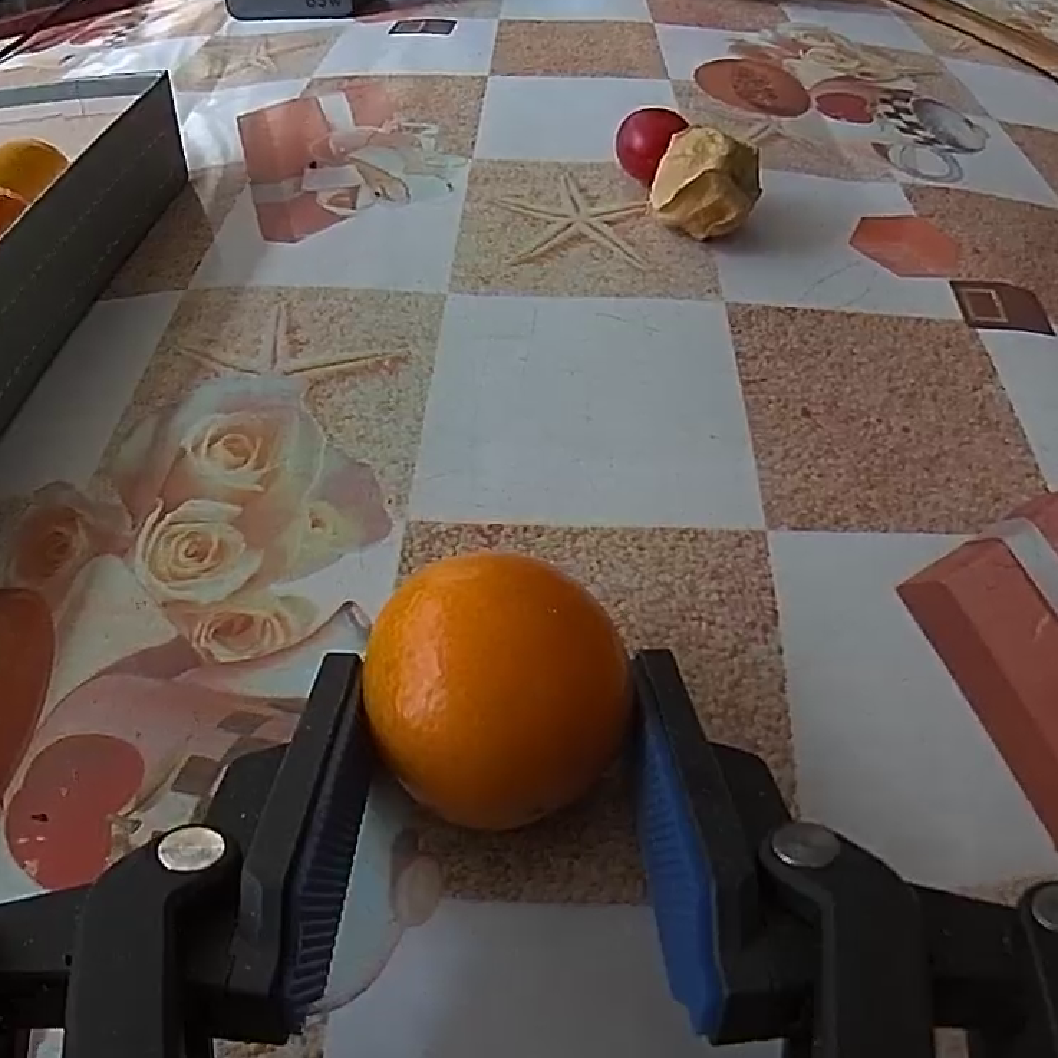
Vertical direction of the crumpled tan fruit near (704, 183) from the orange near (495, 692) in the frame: up
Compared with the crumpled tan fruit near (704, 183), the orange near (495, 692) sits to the left in the photo.
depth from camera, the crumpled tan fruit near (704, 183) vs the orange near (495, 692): farther
